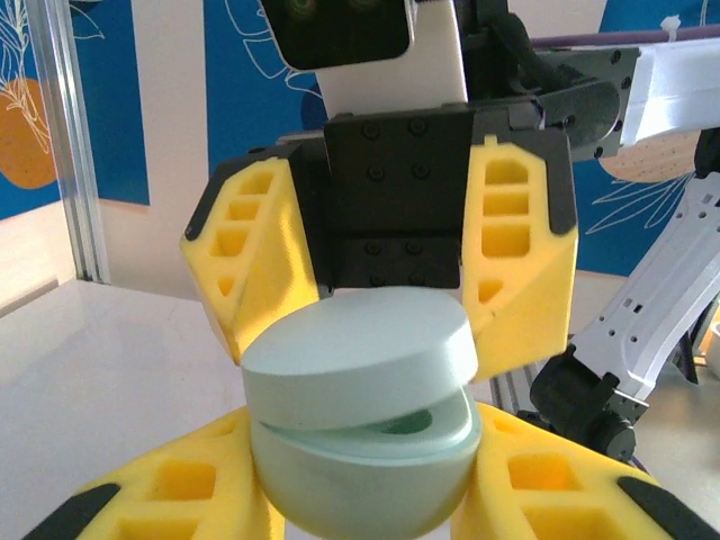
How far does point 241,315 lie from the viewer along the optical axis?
10.7 cm

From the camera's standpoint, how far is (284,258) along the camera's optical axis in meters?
0.132

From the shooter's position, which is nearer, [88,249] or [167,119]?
[167,119]

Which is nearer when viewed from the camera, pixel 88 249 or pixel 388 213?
pixel 388 213

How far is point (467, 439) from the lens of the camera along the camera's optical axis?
0.241 feet

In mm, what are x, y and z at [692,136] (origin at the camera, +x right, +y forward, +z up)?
(451, 595, 181)

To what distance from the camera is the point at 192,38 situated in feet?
2.128

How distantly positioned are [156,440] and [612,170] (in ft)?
2.231

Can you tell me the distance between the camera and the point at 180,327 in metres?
0.658

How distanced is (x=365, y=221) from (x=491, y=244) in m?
0.070

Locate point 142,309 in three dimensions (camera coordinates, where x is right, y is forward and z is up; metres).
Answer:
(-0.344, 0.693, -0.064)

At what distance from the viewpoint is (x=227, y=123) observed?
0.690 meters

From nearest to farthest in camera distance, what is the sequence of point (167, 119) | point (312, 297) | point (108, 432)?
point (312, 297)
point (108, 432)
point (167, 119)

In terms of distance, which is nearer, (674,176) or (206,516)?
(206,516)

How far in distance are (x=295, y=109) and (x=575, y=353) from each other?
19.99 inches

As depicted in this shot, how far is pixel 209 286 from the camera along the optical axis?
4.39 inches

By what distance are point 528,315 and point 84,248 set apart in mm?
875

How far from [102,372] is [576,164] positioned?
2.292 ft

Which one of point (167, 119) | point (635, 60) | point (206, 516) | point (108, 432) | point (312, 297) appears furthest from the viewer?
point (167, 119)

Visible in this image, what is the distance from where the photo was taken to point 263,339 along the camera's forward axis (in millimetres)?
87

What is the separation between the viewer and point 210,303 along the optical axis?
109mm

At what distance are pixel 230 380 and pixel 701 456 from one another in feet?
1.900

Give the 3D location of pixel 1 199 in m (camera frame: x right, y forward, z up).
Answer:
(-0.523, 0.637, 0.101)
